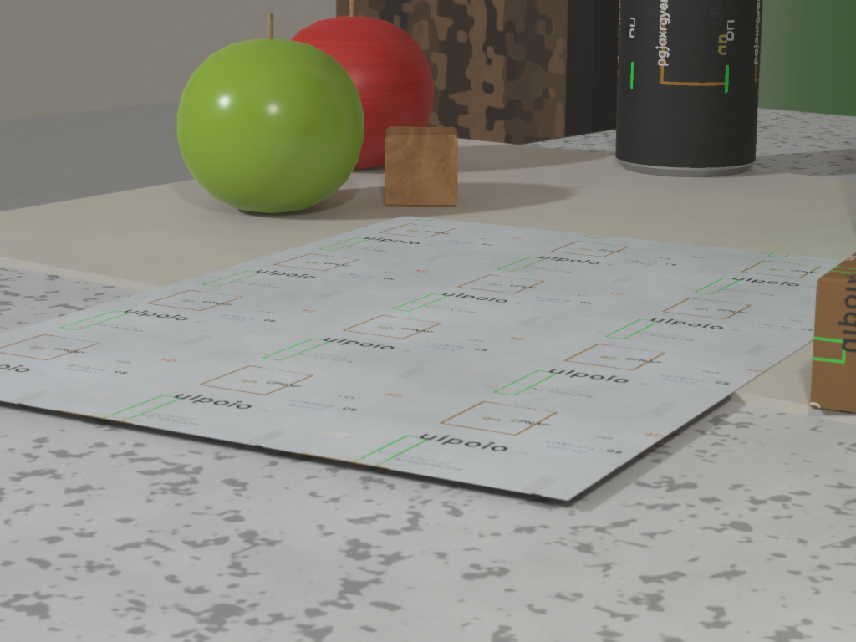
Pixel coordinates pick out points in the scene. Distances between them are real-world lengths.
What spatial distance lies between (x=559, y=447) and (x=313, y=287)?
0.638ft

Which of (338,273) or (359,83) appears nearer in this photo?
(338,273)

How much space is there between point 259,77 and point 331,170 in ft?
0.152

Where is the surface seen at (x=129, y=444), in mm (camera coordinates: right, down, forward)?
(-73, 30, 459)

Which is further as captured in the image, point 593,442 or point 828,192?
point 828,192

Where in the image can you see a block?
(421, 166)

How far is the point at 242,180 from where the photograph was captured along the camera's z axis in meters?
0.736

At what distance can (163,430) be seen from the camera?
471mm

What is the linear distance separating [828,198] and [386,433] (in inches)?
16.02

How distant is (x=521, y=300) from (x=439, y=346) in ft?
0.225

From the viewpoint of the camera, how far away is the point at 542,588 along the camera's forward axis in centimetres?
36.7

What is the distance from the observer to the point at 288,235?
0.718 meters

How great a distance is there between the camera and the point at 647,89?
2.837ft

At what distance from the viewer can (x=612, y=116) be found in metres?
2.253

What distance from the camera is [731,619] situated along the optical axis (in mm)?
352

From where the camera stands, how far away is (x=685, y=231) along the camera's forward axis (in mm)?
732

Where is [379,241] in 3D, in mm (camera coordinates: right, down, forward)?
(-18, -30, 707)

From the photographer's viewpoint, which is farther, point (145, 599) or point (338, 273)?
point (338, 273)
